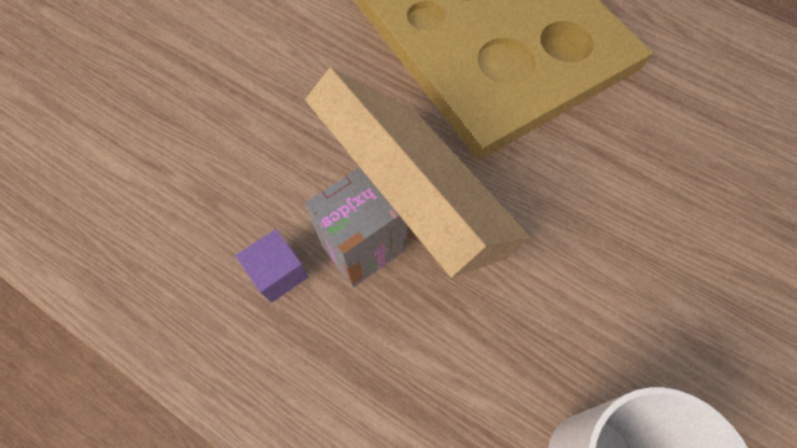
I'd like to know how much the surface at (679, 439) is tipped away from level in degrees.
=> 83°
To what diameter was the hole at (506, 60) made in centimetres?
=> 5.1 cm
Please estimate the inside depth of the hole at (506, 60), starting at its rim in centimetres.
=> 0.7 cm
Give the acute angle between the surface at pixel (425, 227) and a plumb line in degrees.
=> 55°
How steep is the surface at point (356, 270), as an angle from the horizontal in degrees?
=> 90°
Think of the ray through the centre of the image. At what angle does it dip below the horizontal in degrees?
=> 68°
